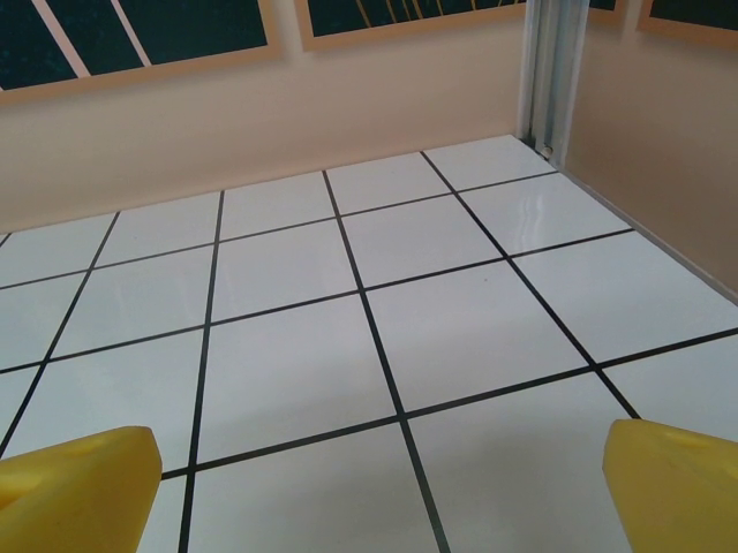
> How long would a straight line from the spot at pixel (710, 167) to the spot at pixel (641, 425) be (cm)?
around 31.0 centimeters
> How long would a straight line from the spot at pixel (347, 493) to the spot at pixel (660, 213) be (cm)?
around 32.8 centimeters
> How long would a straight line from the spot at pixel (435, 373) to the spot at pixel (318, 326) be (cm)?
around 7.8 centimeters
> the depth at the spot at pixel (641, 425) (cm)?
around 8.3 centimeters
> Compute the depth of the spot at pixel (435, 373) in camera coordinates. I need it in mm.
around 236 millimeters
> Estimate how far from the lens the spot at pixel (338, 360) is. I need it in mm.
around 252 millimeters
